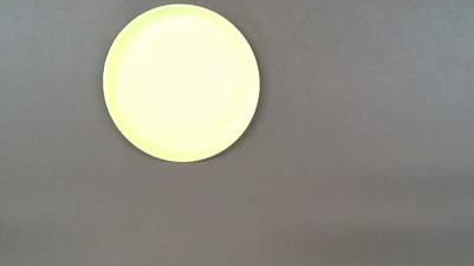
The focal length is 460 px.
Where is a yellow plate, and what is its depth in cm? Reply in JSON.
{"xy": [180, 77], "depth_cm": 55.5}
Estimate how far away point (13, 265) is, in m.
0.593
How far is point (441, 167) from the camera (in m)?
0.585
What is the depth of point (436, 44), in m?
0.559
